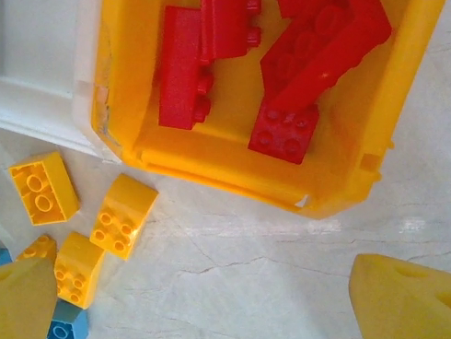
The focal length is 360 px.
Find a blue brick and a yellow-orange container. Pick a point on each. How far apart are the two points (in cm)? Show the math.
Blue brick: at (66, 325), depth ≈ 30.3 cm
Yellow-orange container: at (145, 54), depth ≈ 18.1 cm
Gap across the image ≈ 21.7 cm
Depth gap = 30.3 − 18.1 = 12.2 cm
Straight-line distance = √(gap across the image² + depth gap²) = √(21.7² + 12.2²) = 24.9 cm
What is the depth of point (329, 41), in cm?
15.3
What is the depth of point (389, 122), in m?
0.13
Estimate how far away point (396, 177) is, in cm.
21.6
